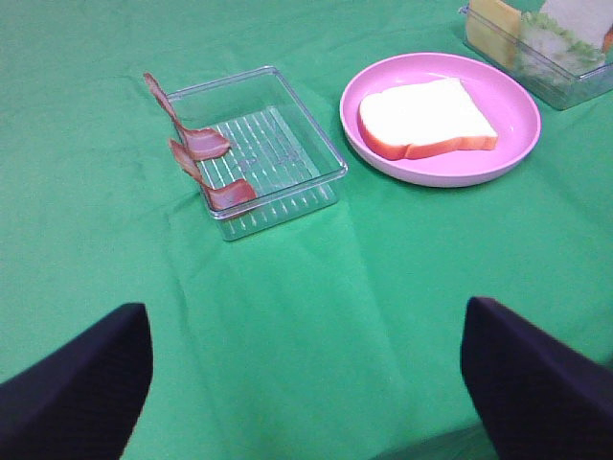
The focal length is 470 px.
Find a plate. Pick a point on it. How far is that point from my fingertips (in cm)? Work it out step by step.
Where the fingertips would meet: pixel (304, 333), depth: about 12.1 cm
Plate: pixel (503, 101), depth: about 54.3 cm
Forward = object depth - fingertip depth = 54.3 - 12.1 = 42.2 cm
Right of the fingertips: about 22.7 cm
Down from the fingertips: about -15.5 cm
Total distance = sqrt(forward^2 + right^2 + down^2) = sqrt(42.2^2 + 22.7^2 + (-15.5)^2) = 50.4 cm
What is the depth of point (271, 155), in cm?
51.8
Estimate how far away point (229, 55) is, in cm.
65.0
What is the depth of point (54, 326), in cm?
39.4
